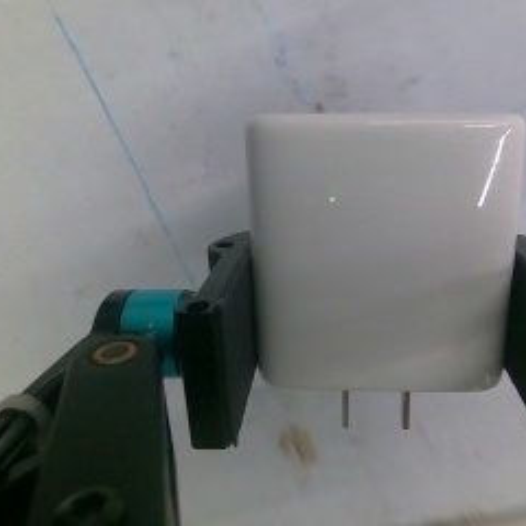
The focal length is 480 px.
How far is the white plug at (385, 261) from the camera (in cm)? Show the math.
Physical size ≈ 5.2 cm
Opposite edges: (385, 115), (385, 389)
Size in pixels = 389 - 115 = 274 px
Distance from the camera = focal length × physical size / size in pixels = 480 × 5.2 / 274 = 9.1 cm
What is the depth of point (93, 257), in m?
0.149
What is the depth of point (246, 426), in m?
0.160
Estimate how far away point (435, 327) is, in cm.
9.1
